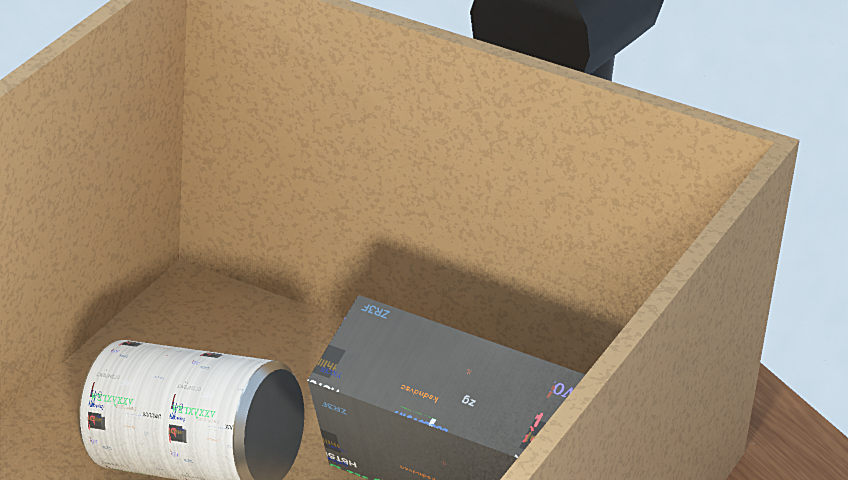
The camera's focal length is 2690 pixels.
**Question:** camera to the box near column 428, row 398 distance pls
(in metres) Number only.
**Answer:** 1.48

**Question:** Measured from the camera, is the surface at column 623, row 248 farther than the surface at column 613, row 382?
**Answer:** yes

**Question:** What depth does the camera see the can near column 190, row 413 at? (in metres) Number only.
**Answer:** 1.48

**Question:** Now find how far the surface at column 117, row 35 is from the box near column 428, row 398. (in metres) Number only.
**Answer:** 0.29

**Question:** Is it the surface at column 736, row 217 or the surface at column 279, row 258 that's closer to the camera?
**Answer:** surface at column 736, row 217

